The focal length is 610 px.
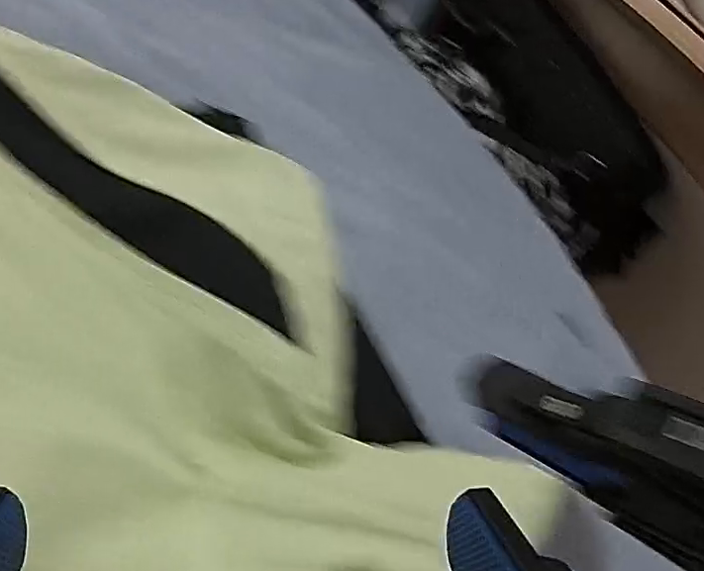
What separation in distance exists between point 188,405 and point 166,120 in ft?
0.481

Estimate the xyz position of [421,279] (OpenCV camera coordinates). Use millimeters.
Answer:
(40, -4, 352)

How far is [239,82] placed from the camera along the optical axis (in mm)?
395

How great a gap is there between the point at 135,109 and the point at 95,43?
11.5 centimetres

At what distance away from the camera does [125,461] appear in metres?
0.160

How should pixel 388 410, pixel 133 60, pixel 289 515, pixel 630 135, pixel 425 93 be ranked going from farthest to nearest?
pixel 630 135
pixel 425 93
pixel 133 60
pixel 388 410
pixel 289 515

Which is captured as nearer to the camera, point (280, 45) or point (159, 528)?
point (159, 528)

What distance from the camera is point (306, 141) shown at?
0.387 metres

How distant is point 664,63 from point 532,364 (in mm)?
726

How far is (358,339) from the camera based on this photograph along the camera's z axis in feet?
0.900

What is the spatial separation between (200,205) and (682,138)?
878 millimetres

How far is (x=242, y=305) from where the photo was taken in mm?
229

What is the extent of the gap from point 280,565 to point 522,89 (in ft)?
2.813

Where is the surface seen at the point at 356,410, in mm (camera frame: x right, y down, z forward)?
(3, 49, 239)

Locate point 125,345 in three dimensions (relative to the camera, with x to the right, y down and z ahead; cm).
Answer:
(-7.2, 1.9, 18.5)

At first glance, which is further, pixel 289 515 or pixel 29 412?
pixel 289 515

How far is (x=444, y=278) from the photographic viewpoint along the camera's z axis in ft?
1.205

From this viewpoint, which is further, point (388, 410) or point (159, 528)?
point (388, 410)

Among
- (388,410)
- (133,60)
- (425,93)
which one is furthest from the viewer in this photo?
(425,93)

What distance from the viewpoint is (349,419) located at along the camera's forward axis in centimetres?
23.2

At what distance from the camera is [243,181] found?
0.277m

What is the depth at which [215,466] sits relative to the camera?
181mm

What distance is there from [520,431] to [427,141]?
36.7 centimetres
